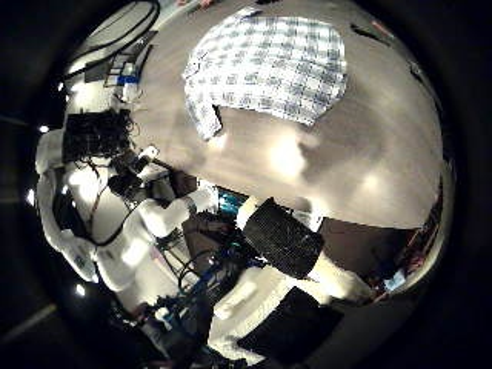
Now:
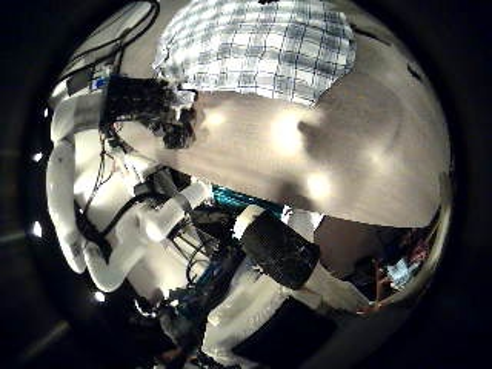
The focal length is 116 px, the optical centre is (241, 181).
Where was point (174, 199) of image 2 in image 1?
[181, 200]
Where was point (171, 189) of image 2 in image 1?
[171, 197]
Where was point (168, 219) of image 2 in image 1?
[173, 219]
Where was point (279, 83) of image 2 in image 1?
[287, 107]
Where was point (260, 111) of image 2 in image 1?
[270, 128]
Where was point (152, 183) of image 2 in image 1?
[152, 190]
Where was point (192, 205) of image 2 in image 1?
[198, 208]
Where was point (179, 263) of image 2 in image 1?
[166, 277]
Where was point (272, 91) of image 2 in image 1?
[282, 113]
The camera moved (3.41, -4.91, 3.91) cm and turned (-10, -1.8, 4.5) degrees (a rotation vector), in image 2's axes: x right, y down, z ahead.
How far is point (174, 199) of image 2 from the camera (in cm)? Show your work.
In image 1: (181, 200)
Lens distortion: too large to triangulate
Depth ~ 42.3 cm
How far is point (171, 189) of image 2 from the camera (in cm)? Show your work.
In image 1: (171, 197)
Lens distortion: too large to triangulate
Depth ~ 136.0 cm
